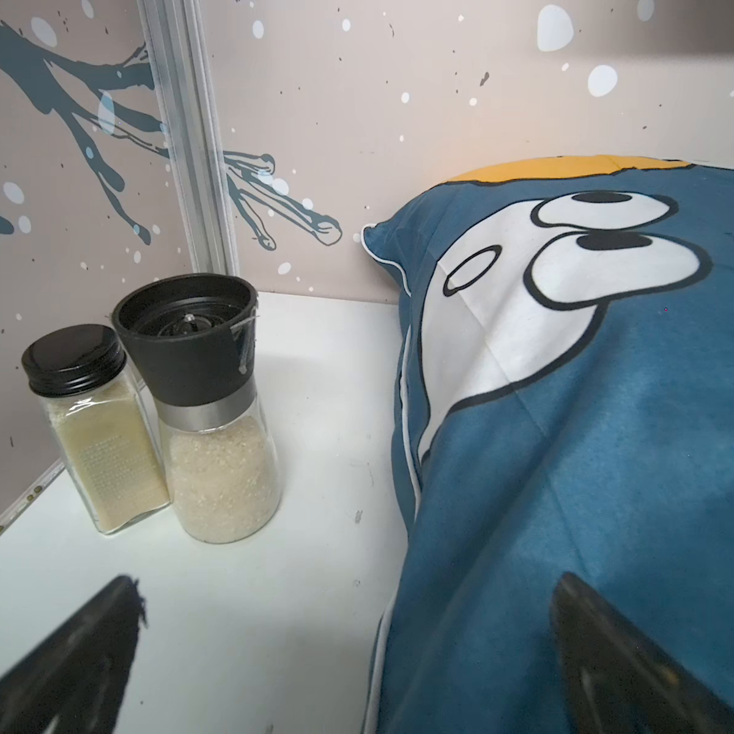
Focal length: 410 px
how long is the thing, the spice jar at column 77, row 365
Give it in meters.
I'd guess 0.106 m.
